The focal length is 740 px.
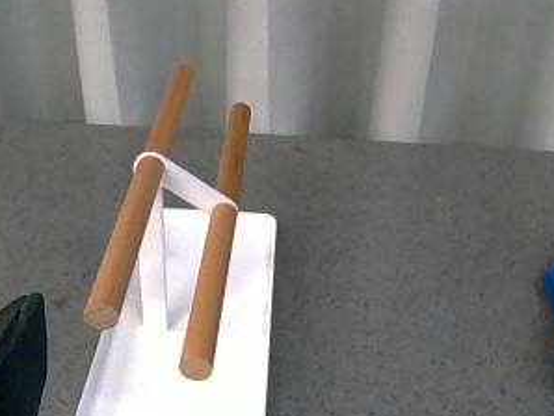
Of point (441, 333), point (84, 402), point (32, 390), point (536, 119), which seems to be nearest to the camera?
point (32, 390)

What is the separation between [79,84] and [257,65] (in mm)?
177

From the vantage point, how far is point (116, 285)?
0.315 m

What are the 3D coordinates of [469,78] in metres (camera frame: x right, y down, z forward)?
(0.179, -0.121, 0.685)

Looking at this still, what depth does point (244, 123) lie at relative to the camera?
49.2cm

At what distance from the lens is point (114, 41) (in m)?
0.656

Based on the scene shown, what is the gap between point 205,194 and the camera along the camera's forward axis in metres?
0.418

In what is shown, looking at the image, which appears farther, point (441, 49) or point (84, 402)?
point (441, 49)

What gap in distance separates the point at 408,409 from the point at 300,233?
18.0 centimetres

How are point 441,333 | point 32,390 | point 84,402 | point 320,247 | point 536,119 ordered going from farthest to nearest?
point 536,119, point 320,247, point 441,333, point 84,402, point 32,390

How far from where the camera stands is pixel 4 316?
9.2 centimetres

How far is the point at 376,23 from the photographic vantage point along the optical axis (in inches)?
25.95

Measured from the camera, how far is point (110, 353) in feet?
1.517

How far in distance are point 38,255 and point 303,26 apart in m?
0.301

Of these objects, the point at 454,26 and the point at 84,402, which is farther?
the point at 454,26

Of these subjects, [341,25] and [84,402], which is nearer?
[84,402]

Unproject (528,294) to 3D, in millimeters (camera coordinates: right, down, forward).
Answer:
(180, 61, 533)

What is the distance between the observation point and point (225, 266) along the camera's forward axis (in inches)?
14.84

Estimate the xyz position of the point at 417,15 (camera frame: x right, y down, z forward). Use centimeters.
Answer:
(12.1, -16.6, 63.0)

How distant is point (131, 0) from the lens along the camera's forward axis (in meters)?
0.648

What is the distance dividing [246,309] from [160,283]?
0.229 ft

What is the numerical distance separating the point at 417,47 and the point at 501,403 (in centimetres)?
32.7

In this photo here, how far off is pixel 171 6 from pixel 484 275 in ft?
1.187
